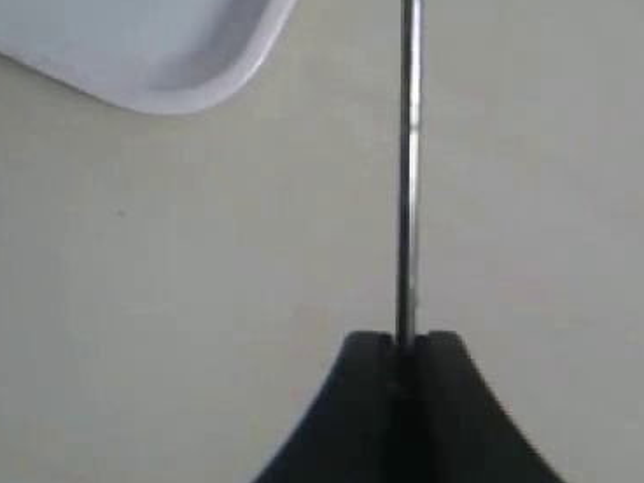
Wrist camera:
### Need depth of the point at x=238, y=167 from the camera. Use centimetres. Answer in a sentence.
The point at x=238, y=167 sits about 24.0 cm away.

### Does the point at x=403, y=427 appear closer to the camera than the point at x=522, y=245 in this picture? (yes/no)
Yes

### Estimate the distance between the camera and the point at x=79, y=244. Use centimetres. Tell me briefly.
Around 24.3 cm.

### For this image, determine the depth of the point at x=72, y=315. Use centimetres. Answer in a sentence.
It's roughly 24.2 cm from the lens.

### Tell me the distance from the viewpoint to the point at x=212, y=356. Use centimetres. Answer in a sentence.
The depth is 23.9 cm.

